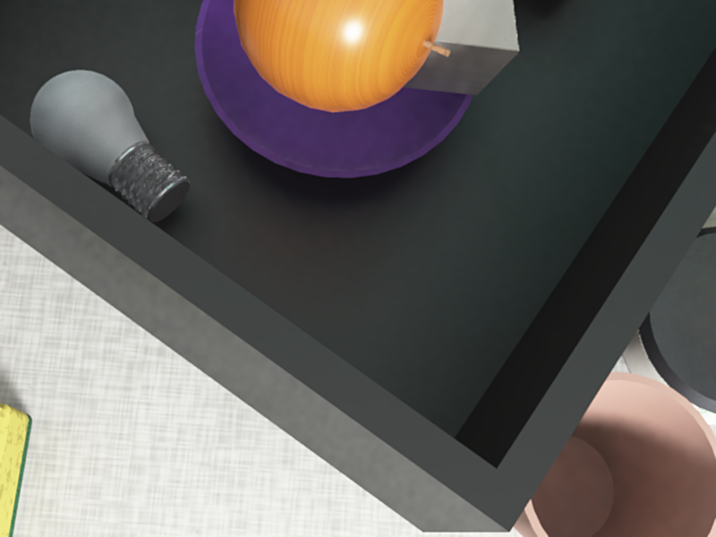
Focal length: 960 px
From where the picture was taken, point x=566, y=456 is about 0.42 meters away.
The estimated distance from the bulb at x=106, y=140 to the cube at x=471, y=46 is 0.16 meters.
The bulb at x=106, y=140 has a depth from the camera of 0.41 meters.
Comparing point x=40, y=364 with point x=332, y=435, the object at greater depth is point x=40, y=364.
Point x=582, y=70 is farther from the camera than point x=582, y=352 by 0.21 meters.
